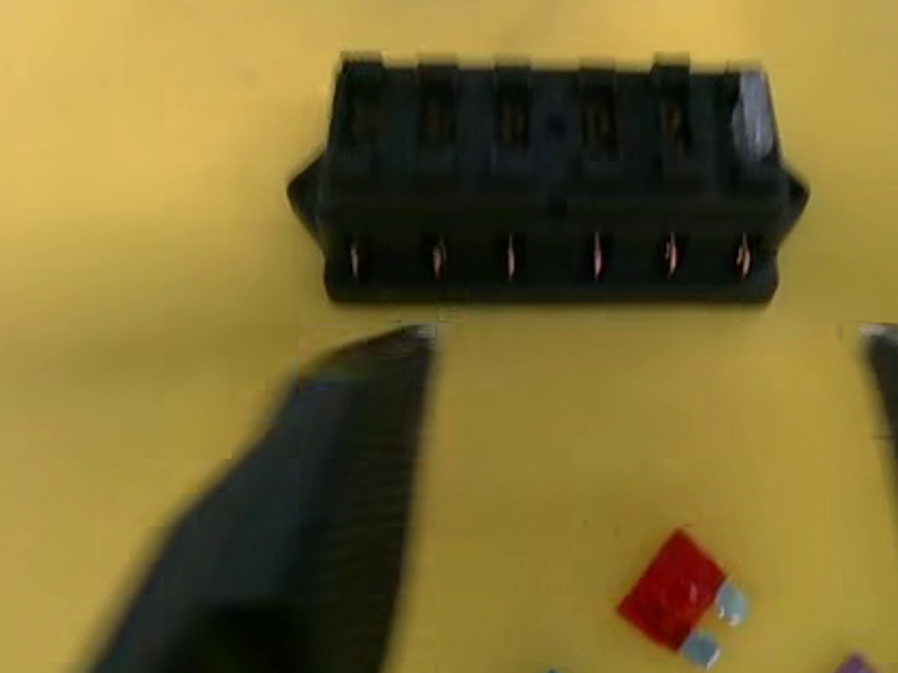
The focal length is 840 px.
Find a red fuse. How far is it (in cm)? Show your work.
Location: (682, 584)
Edges: (659, 642), (716, 565)
Size in the image = √((716 - 659)² + (642 - 565)²) = 96 px
Physical size ≈ 1.8 cm
Depth = focal length · physical size / size in the image = 840 · 1.8 / 96 = 15.8 cm
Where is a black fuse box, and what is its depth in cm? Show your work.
Location: (465, 183)
Edges: (547, 300), (549, 68)
Size in the image = √((549 - 547)² + (300 - 68)²) = 232 px
Physical size ≈ 4.9 cm
Depth = focal length · physical size / size in the image = 840 · 4.9 / 232 = 17.7 cm
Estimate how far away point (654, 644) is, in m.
0.154
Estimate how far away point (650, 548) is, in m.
0.162
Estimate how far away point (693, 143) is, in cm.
17.1
